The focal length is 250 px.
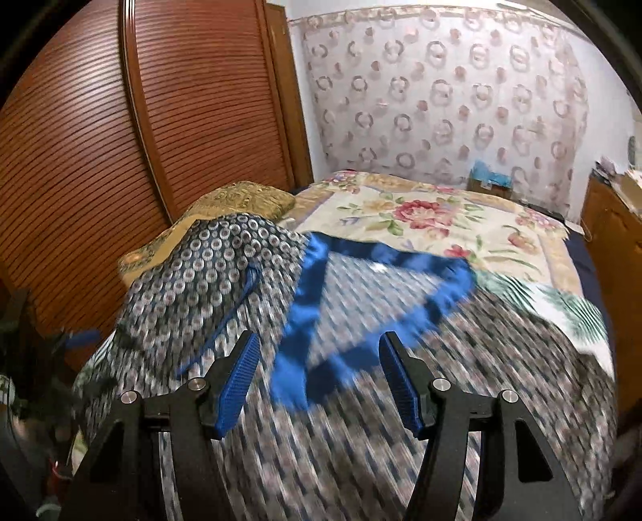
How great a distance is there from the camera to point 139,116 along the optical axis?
568mm

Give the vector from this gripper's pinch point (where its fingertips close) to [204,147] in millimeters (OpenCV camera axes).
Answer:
(-458, -536, 719)

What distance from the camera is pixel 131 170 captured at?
64.2cm

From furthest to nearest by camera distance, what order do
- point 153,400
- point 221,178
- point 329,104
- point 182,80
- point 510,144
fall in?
point 329,104 → point 510,144 → point 221,178 → point 182,80 → point 153,400

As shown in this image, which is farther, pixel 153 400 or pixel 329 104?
pixel 329 104

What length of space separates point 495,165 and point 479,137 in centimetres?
24.4

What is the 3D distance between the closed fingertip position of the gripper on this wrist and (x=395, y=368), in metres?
0.05

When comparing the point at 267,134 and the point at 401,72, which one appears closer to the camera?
the point at 267,134

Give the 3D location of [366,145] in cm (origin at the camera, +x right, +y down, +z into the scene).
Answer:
(39.9, -106.1, 190.2)

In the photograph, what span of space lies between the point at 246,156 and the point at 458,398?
1.20m

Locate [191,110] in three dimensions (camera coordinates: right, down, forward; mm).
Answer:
(-486, -619, 730)

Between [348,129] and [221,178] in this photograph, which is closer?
[221,178]

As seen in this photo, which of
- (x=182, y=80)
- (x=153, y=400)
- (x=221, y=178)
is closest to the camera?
(x=153, y=400)

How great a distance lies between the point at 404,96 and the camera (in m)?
1.50

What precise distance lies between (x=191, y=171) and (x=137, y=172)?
0.752ft

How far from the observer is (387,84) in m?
1.50

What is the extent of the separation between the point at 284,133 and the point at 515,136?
1637 millimetres

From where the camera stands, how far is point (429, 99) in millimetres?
1423

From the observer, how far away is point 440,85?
51.58 inches

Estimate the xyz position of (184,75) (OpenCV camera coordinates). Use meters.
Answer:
(-0.504, -0.736, 0.628)

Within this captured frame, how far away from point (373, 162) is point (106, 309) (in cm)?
208.3

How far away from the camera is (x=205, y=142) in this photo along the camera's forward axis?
2.768ft

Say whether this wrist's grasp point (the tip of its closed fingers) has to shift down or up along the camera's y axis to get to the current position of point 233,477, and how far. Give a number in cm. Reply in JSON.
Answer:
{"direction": "down", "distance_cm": 13.4}

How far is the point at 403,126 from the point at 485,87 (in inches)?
30.25

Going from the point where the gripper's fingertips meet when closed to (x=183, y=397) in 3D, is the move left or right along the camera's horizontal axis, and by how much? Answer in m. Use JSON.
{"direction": "left", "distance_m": 0.041}

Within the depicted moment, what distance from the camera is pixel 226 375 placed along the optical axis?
0.07 meters

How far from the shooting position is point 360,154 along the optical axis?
77.78 inches
